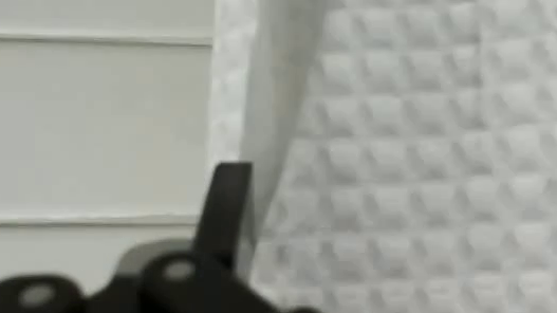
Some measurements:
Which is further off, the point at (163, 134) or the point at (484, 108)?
the point at (163, 134)
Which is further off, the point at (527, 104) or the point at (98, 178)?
the point at (98, 178)
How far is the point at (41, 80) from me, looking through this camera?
30.4 cm
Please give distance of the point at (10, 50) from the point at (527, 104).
20.3 cm
